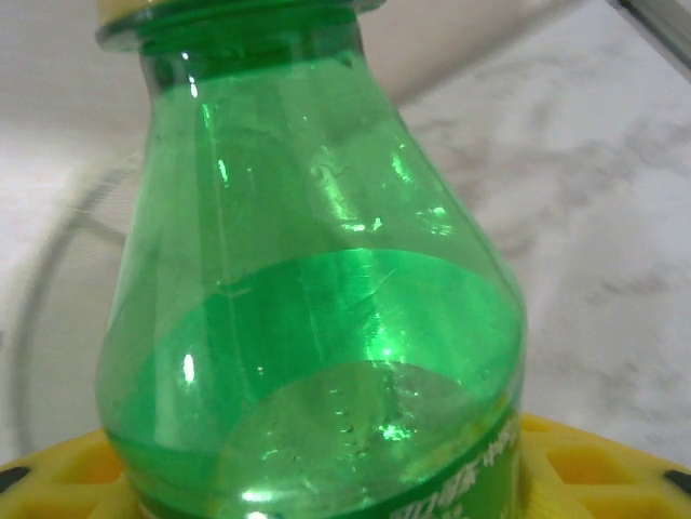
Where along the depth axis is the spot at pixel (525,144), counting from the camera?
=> 0.500m
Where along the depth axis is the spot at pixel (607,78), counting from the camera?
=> 0.486m
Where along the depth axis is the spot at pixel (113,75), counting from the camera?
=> 0.463m
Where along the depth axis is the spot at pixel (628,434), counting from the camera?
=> 0.373m
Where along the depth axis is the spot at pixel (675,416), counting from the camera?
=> 0.364m
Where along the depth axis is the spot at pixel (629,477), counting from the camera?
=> 0.065m
